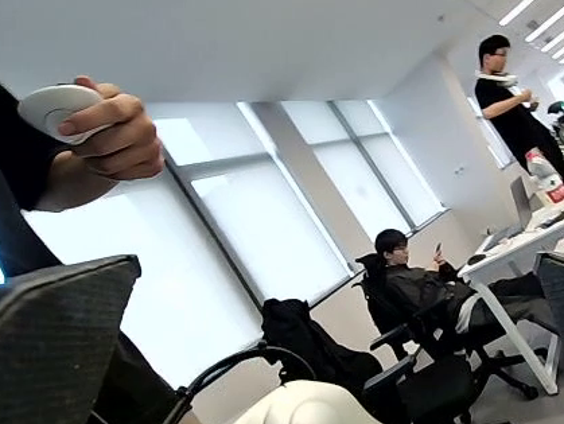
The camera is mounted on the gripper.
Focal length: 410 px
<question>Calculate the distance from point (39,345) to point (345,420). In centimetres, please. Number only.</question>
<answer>23.3</answer>
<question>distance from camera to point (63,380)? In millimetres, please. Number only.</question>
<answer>71</answer>
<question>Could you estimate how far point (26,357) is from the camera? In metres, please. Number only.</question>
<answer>0.063</answer>
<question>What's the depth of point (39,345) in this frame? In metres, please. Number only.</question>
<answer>0.066</answer>
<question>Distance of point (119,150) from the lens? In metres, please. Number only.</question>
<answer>0.418</answer>
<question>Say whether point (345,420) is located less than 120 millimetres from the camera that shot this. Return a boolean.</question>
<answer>false</answer>
